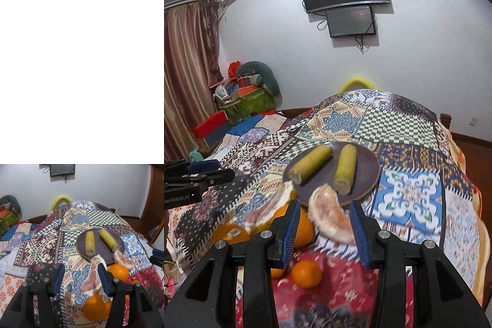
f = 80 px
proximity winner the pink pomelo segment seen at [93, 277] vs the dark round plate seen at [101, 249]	The pink pomelo segment.
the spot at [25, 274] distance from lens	21 cm.
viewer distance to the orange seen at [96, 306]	12 cm.
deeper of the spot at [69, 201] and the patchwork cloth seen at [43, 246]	The spot at [69, 201].
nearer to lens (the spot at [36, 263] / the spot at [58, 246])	The spot at [36, 263].
